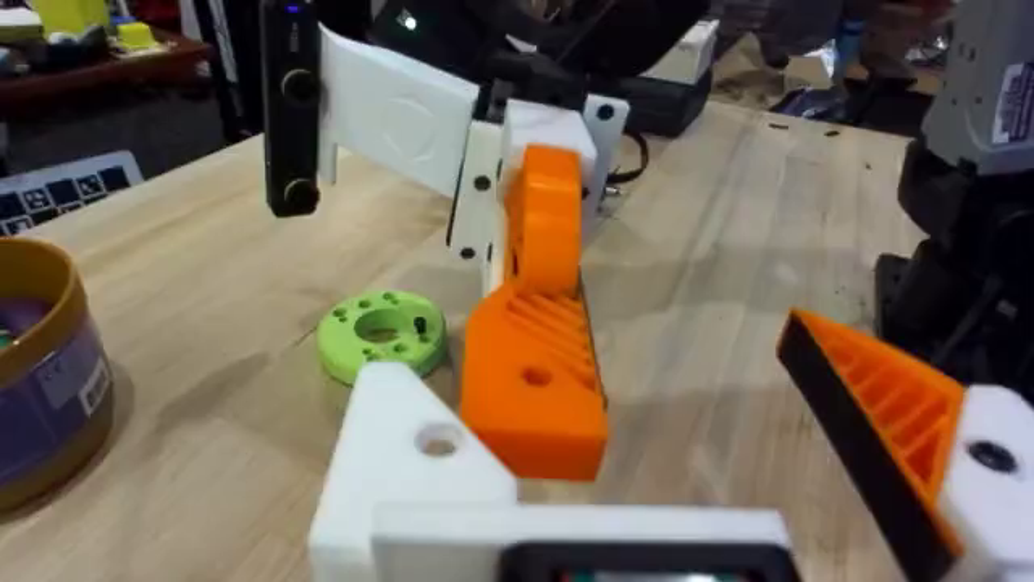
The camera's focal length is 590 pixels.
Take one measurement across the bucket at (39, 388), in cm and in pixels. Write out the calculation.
Physical size ≈ 13.0 cm
Opposite edges: (57, 248), (57, 487)
Size in pixels = 487 − 248 = 239 px
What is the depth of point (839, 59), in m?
1.325
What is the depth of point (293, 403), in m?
0.376
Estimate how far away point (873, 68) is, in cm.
138.4
